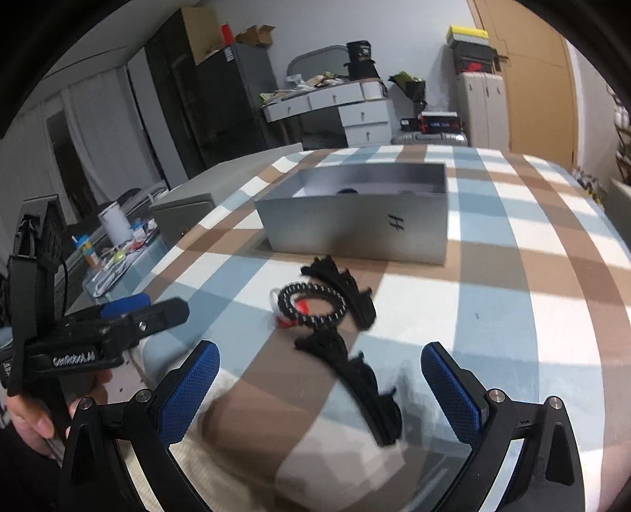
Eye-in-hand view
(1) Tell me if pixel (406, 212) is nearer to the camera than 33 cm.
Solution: yes
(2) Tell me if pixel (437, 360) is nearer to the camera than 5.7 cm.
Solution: no
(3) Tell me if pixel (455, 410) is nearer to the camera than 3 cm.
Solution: no
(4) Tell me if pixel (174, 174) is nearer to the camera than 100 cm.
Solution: no
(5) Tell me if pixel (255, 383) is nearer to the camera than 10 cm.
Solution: no
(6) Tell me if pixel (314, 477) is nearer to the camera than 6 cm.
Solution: no
